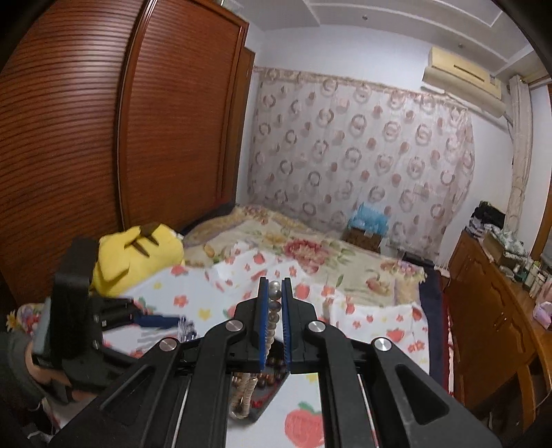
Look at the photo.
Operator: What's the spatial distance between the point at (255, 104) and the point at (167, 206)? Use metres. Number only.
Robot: 1.66
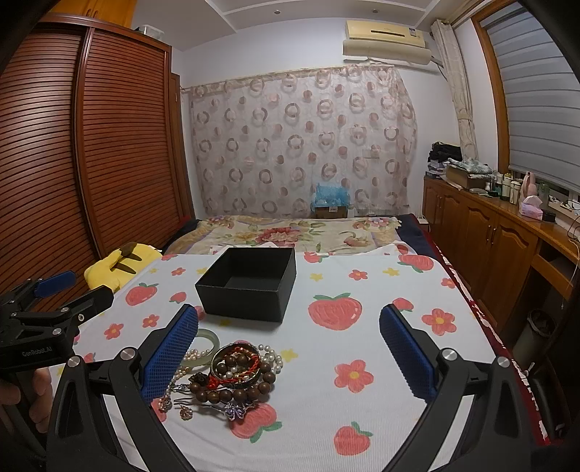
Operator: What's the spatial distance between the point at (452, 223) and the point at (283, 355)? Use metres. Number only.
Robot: 1.81
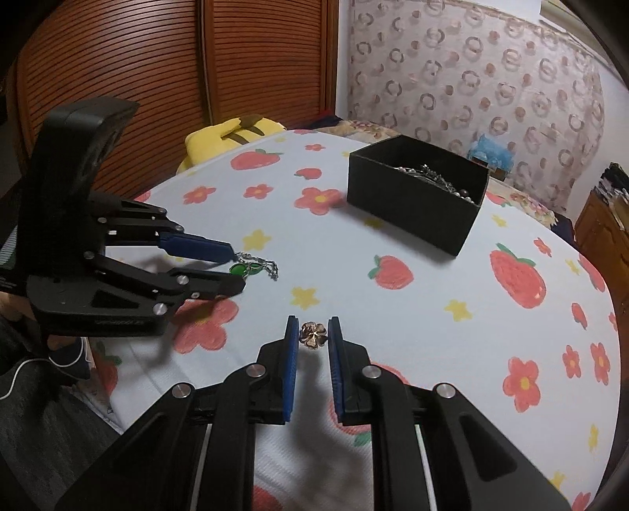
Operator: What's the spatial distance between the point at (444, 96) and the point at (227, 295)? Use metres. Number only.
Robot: 2.17
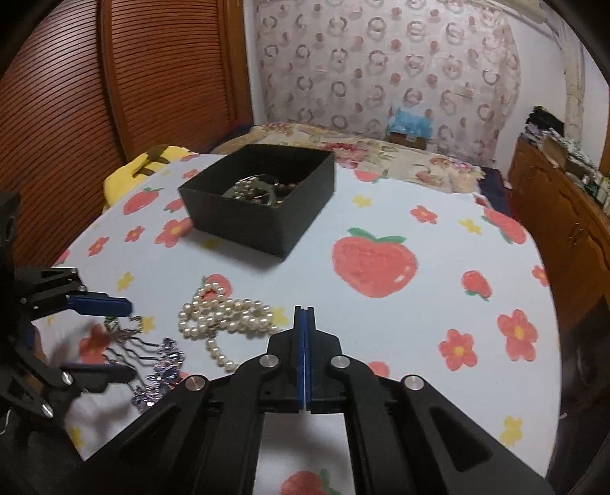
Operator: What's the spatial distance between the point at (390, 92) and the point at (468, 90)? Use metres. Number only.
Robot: 0.68
